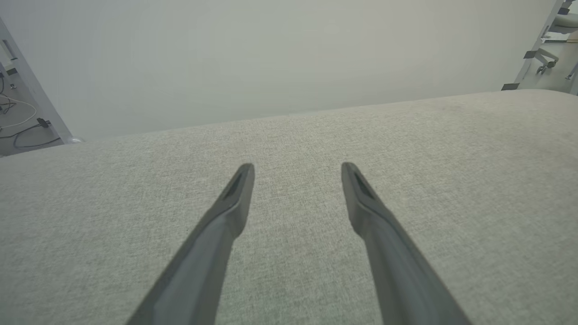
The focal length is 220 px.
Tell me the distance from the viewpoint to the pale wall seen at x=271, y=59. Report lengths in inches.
18.0 in

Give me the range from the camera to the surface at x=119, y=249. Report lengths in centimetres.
13.3 cm

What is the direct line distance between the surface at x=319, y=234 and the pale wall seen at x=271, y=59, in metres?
0.408 m

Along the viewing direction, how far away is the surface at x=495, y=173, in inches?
7.2 in

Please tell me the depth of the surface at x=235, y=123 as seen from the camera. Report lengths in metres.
0.292 m

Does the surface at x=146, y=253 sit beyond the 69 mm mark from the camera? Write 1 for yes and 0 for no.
1

